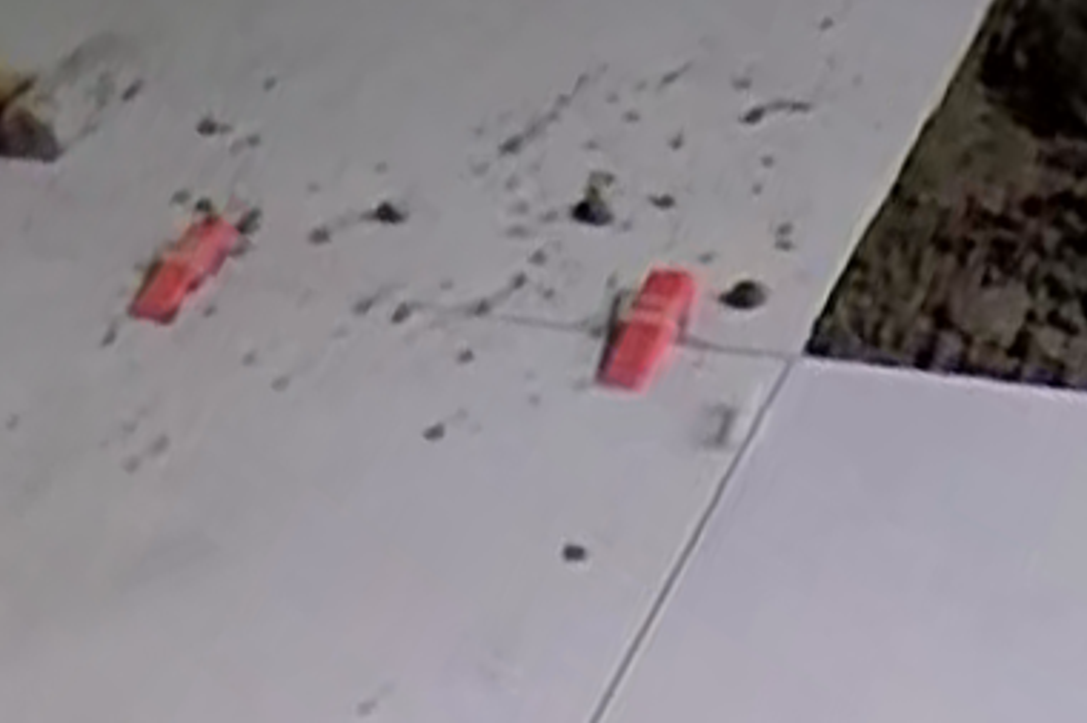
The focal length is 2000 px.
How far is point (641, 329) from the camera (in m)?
0.93
